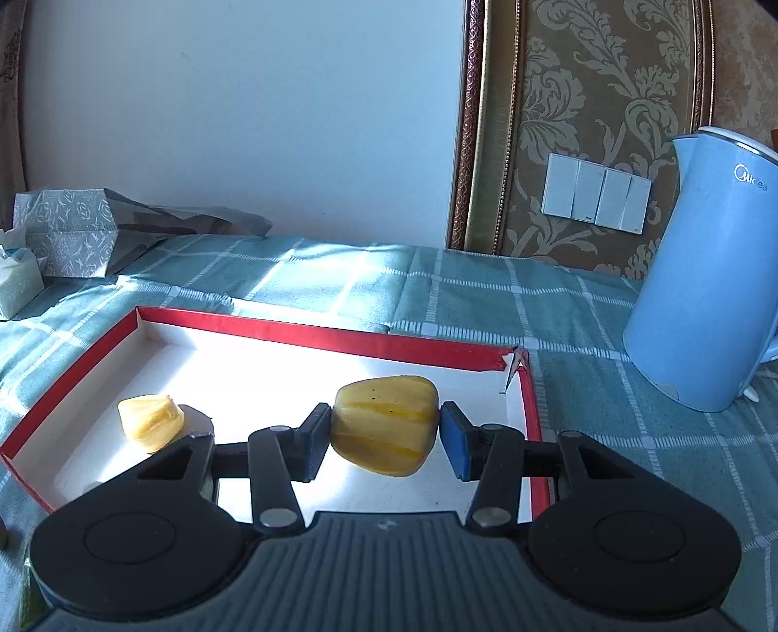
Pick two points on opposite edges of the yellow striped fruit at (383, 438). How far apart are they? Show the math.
Real span ≈ 3.7 cm
Opposite edges: (383, 475), (385, 377)
Span in pixels = sqrt((385 - 383)^2 + (475 - 377)^2) = 98 px
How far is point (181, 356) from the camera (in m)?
0.259
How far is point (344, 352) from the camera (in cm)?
25.5
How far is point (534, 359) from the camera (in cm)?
28.0
